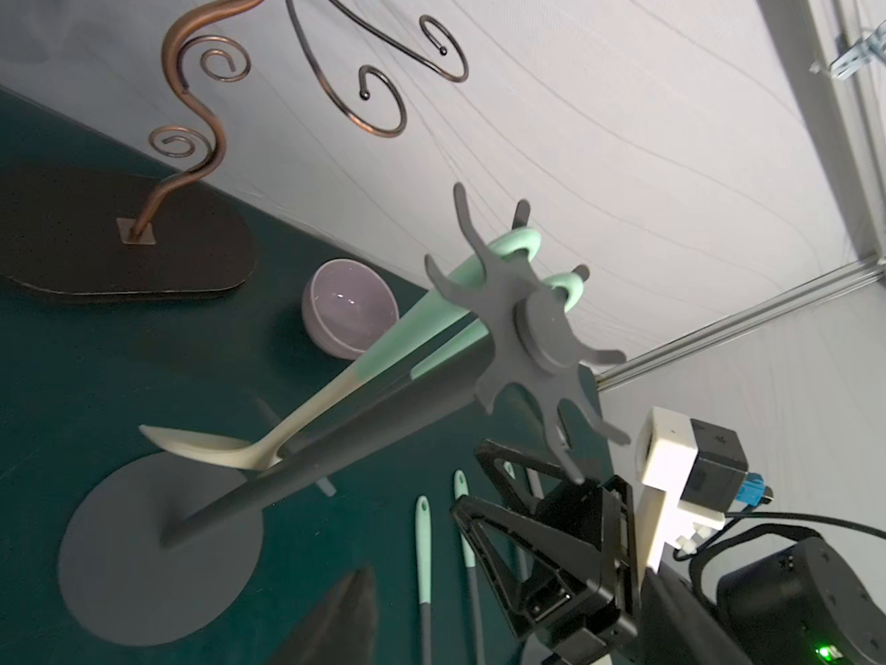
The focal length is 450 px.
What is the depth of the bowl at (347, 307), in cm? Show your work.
Physical size ≈ 11.5 cm
Edge pixels: (310, 338), (379, 275)
Size in the image = √((379 - 310)² + (338 - 275)²) = 93 px
Depth = focal length × physical size / size in the image = 450 × 11.5 / 93 = 55.6 cm
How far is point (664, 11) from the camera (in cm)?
42.1
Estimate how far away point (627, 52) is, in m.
0.451
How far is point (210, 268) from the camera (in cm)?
46.3
